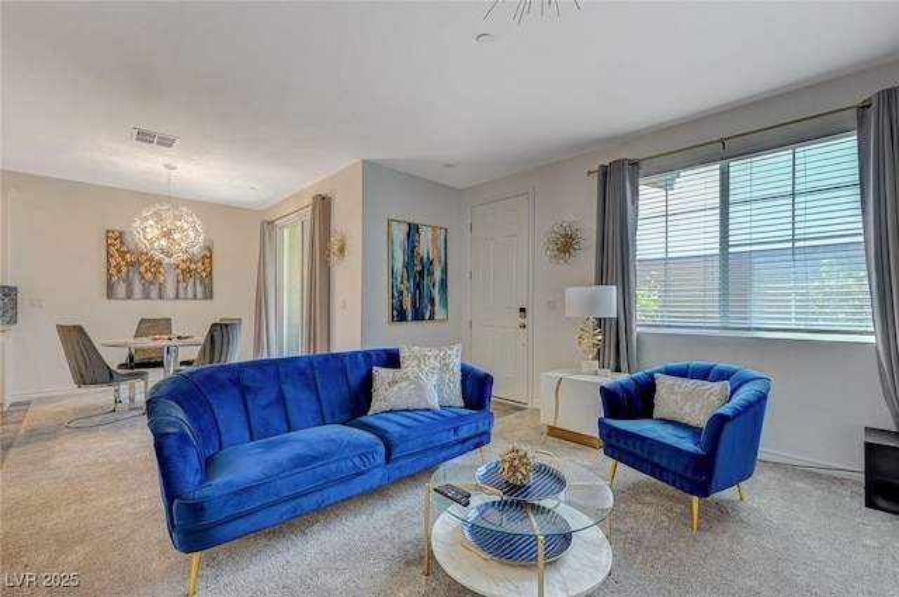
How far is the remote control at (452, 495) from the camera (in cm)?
181.0
